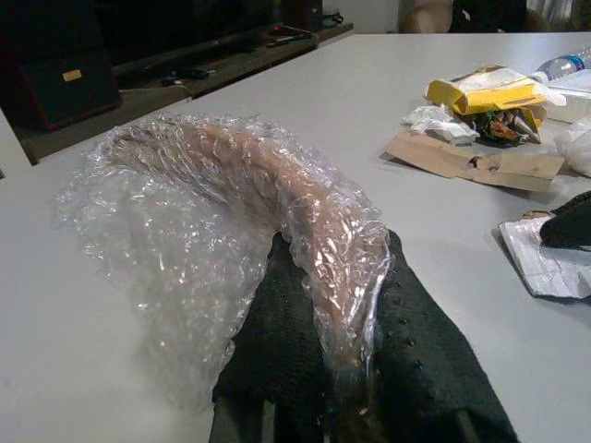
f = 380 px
distance from camera to the surface at x=473, y=302 (centimeters) = 24.0
the surface at x=364, y=164 depth from viewpoint (centimeters) = 41.7
the surface at x=108, y=330 to the surface at x=364, y=164 straight line (centimeters) = 29.3
direct distance the surface at x=473, y=302–the surface at x=201, y=187 (centimeters) = 19.7
distance camera to the surface at x=108, y=330 (centimeters) = 24.7
3D distance between the surface at x=451, y=226 and the surface at x=181, y=219 (centimeters) = 24.7
range delta the surface at x=181, y=219 minus the surface at x=292, y=222 (centimeters) = 4.2
